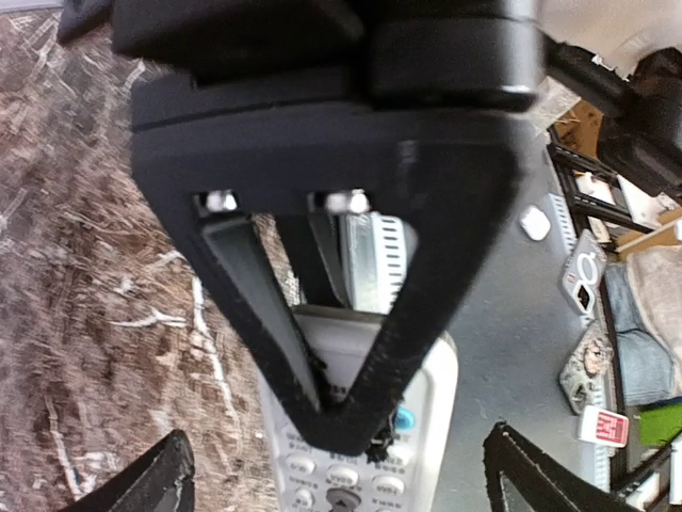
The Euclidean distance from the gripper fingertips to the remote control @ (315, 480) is 11 millimeters.
